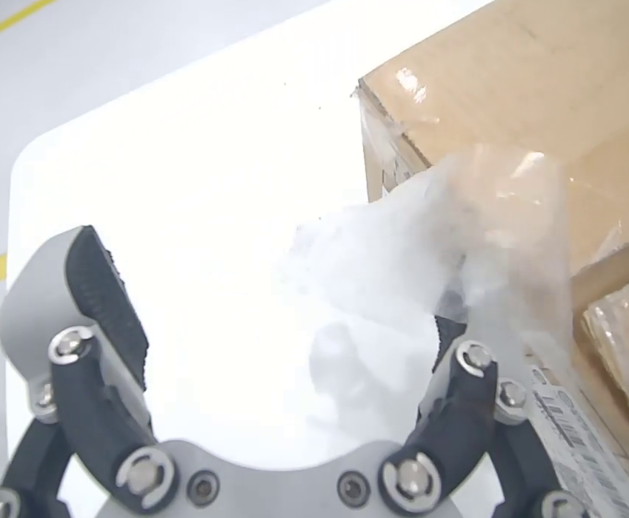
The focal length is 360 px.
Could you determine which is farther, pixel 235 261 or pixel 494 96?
pixel 235 261

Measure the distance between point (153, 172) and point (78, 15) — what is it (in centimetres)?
177.7

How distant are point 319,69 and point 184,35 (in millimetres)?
1265

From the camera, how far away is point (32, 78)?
1.385m

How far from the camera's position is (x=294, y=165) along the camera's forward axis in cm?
34.0

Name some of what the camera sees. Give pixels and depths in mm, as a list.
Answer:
- box [598, 66]: 142 mm

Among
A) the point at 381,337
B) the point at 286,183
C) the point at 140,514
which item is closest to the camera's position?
the point at 140,514

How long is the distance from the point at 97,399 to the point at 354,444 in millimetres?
240

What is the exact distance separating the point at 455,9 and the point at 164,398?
1.559 feet

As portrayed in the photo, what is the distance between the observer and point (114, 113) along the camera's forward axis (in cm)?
40.0

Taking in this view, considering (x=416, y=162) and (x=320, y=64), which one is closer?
(x=416, y=162)

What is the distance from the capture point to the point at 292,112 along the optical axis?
35.8 centimetres

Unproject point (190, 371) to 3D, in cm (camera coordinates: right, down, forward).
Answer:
(-10.7, 9.7, 30.1)

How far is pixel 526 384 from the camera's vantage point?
0.090 metres

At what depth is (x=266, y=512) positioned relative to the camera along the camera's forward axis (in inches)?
2.26

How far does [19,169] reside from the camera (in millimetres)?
404

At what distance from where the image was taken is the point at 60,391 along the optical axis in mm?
67

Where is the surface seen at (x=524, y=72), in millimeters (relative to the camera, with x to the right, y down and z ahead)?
(87, -77, 146)
